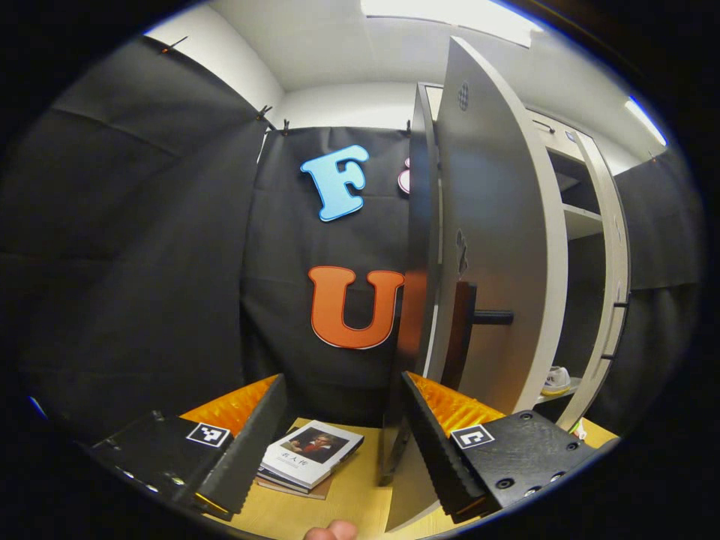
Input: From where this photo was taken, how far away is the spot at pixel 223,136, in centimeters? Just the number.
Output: 60.8
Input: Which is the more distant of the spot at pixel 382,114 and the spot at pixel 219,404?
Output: spot at pixel 382,114
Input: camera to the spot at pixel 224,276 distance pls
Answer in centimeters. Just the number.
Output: 69.6
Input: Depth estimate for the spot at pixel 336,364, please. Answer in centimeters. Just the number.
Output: 77.0
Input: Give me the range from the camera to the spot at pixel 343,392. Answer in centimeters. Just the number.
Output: 76.2
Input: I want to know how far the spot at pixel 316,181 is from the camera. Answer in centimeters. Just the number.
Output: 86.2
